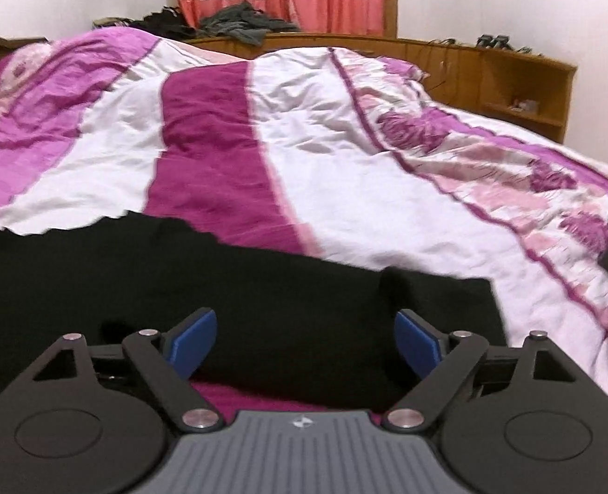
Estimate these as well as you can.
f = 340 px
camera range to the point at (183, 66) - 95.4 cm
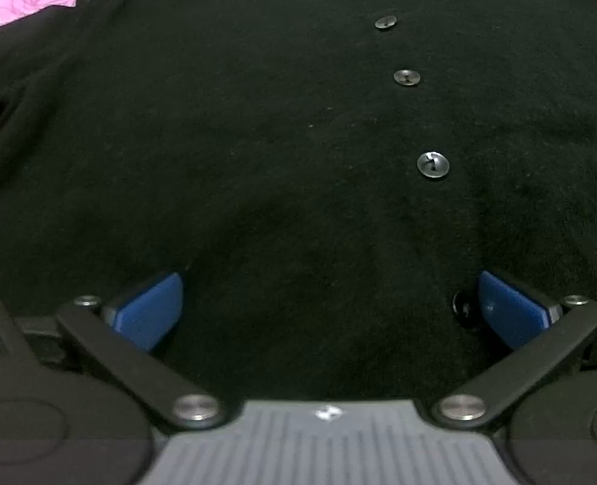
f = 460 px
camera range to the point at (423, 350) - 12.4 cm
